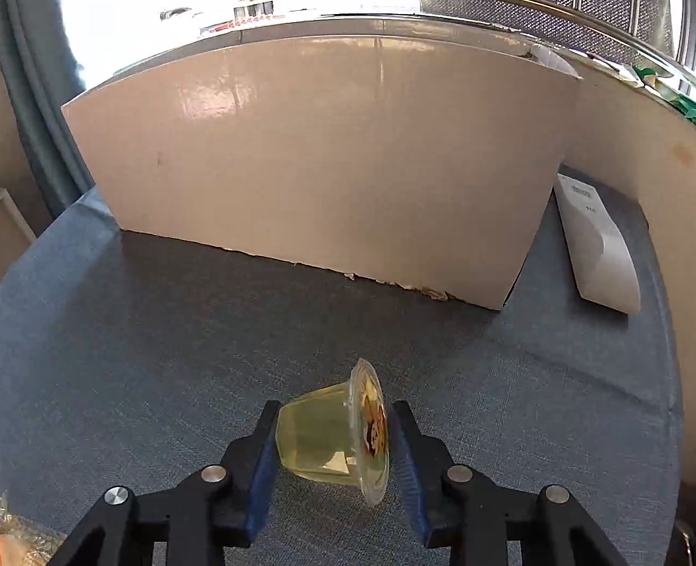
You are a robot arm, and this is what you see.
Question: From where the camera sits, does the large cardboard box located at [329, 163] lie nearer than the white remote located at [597, 252]? (yes/no)
Answer: Yes.

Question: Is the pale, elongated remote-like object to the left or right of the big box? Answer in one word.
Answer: Right

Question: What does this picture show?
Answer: A gripper holds a small translucent cup with a sealed lid above a dark cloth surface, with a big cardboard box and a pale, remote-like object behind it.

Question: Estimate how far from the lens the jelly cup located at [335, 442] is.
Answer: ~3.7 inches.

Question: Can you tell how far the point located at [135, 331] is from the camera?
Answer: ~6.3 inches.

